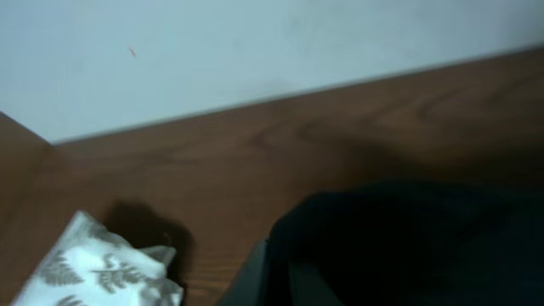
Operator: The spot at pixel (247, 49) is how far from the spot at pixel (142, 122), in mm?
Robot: 300 millimetres
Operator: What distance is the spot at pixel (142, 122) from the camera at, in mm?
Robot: 601 millimetres
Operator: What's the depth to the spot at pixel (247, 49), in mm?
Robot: 462 millimetres
